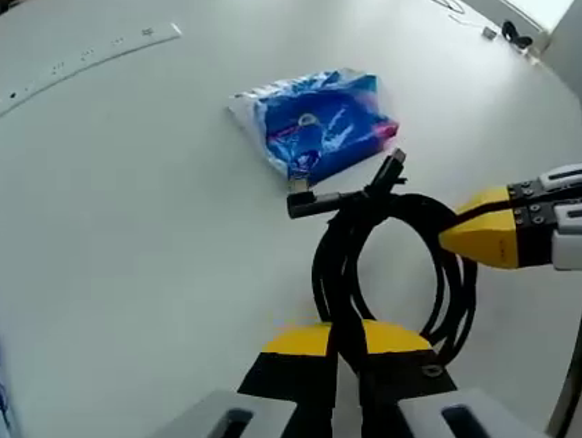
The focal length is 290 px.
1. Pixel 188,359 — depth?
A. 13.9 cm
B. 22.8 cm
A
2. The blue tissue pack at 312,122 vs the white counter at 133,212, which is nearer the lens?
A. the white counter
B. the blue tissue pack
A
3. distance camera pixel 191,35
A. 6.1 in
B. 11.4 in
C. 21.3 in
B
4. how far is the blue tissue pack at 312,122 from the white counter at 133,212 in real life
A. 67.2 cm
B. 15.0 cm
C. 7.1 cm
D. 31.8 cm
B
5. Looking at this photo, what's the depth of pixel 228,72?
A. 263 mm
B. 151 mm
A
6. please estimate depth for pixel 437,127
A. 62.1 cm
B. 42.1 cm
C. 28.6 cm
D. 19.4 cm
C
